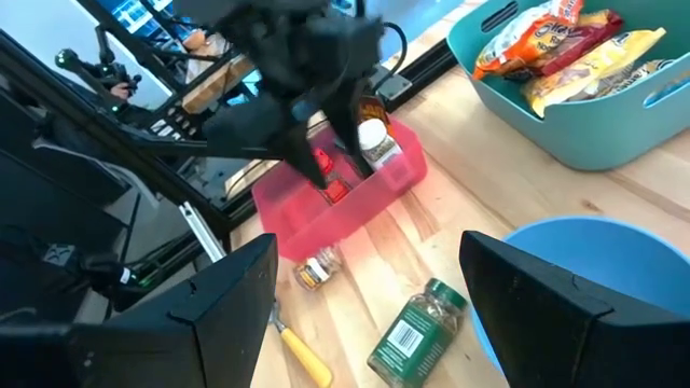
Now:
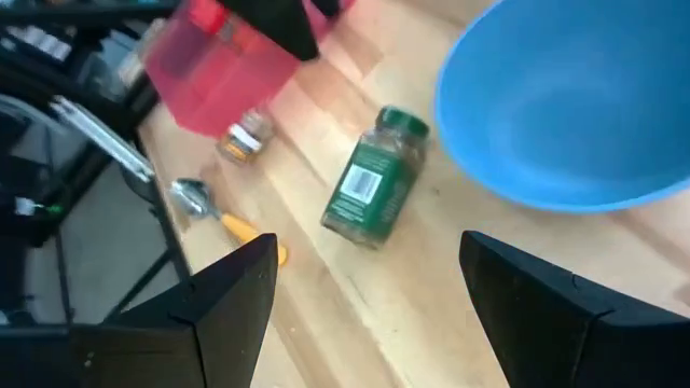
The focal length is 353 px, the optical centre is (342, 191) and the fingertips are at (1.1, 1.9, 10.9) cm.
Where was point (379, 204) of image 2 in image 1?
[418, 359]
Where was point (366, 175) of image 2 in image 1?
[410, 331]
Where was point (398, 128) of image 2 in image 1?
[442, 298]
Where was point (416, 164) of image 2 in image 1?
[454, 330]
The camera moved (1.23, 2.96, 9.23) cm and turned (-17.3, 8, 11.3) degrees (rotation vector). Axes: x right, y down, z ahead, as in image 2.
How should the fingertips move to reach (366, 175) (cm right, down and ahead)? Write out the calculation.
Same point in image 1: (410, 331)
Lens distortion: small
Without the rotation = (410, 331) rotated by (17.3, -8, -11.3) degrees = (371, 207)
Shift in y = 207 − 175 = 32 px
Pixels from centre = 207 − 191 = 16 px
Depth = (focal length × move down − pixels from centre × move ahead) / shift = (353 × 2.96 − 16 × 9.23) / 32 = (1044.88 − 147.68) / 32 = 897.2 / 32 = 28.0 cm
Right of the camera = (x − centre x) × depth / focal length = (366 − 342) × 28.0 / 353 = 1.9 cm
Down from the camera = (y − centre y) × depth / focal length = (175 − 191) × 28.0 / 353 = -1.3 cm
Offset = (right, down, depth) − fingertips = (1.9, -1.3, 28.0) − (1.1, 1.9, 10.9) = (0.8, -3.2, 17.1) cm
Would the fingertips close on that exact spot? no
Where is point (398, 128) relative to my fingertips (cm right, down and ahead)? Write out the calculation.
Same point in image 1: (442, 298)
Lens distortion: small
Without the rotation = (442, 298) rotated by (17.3, -8, -11.3) degrees = (395, 172)
Shift in y = 172 − 128 = 44 px
Pixels from centre = 172 − 191 = -19 px
Depth = (focal length × move down − pixels from centre × move ahead) / shift = (353 × 2.96 − (-19) × 9.23) / 44 = (1044.88 − (-175.37)) / 44 = 1220.25 / 44 = 27.7 cm
Right of the camera = (x − centre x) × depth / focal length = (398 − 342) × 27.7 / 353 = 4.4 cm
Down from the camera = (y − centre y) × depth / focal length = (128 − 191) × 27.7 / 353 = -4.9 cm
Offset = (right, down, depth) − fingertips = (4.4, -4.9, 27.7) − (1.1, 1.9, 10.9) = (3.3, -6.8, 16.8) cm
Would the fingertips close on that exact spot? no
